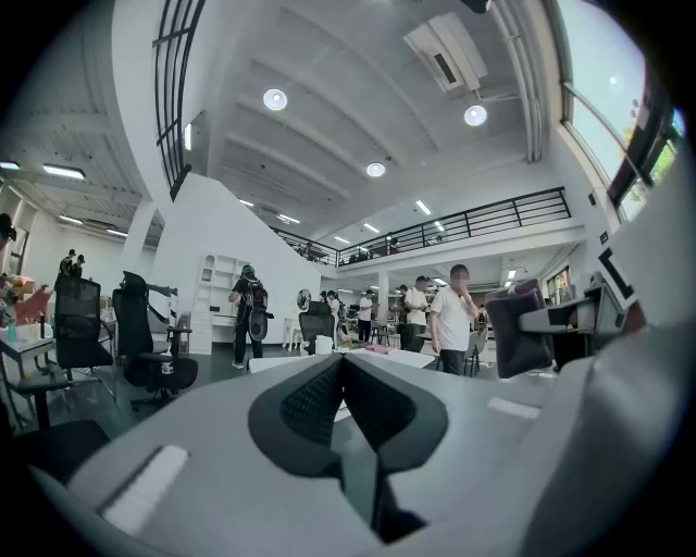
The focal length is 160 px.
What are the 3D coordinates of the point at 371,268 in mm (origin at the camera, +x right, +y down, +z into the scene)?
(970, -265, 5649)

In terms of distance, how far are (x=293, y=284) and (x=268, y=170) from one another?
5077 mm

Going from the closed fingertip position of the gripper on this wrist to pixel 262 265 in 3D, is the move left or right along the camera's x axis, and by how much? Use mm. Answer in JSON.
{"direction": "left", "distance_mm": 1886}

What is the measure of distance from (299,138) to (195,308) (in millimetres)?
5815

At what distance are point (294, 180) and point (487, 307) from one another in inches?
302.51

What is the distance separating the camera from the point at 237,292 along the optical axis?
2166mm

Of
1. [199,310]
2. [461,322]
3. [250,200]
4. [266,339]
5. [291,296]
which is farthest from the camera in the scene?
[250,200]

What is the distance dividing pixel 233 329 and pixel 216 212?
2581 millimetres

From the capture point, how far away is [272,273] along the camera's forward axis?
12.277 feet

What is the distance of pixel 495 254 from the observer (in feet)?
9.41

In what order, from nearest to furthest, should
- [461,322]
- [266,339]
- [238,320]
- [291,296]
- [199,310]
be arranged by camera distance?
[461,322], [238,320], [199,310], [266,339], [291,296]

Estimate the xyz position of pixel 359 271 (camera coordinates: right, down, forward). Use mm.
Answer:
(594, -162, 6092)

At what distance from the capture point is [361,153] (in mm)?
5103

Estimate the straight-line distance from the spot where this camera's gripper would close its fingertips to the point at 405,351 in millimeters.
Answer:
1425

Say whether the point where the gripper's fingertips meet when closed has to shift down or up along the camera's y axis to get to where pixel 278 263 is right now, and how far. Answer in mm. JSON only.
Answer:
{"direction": "up", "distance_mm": 348}

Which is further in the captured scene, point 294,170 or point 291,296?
point 294,170

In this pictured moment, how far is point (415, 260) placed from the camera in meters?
4.41

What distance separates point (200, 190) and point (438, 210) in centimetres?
838.4

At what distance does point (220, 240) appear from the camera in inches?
116.71

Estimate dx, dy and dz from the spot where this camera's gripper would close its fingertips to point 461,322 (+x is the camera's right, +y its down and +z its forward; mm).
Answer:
(1129, 398, 1240)

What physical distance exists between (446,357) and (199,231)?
4.52m

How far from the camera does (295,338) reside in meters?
3.84

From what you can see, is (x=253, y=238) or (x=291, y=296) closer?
(x=253, y=238)

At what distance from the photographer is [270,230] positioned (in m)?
3.81

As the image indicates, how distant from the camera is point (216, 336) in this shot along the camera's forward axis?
9.272ft

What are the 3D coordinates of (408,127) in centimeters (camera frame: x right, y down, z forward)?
(195.0, -445.5, 374.1)

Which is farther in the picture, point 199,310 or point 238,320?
point 199,310
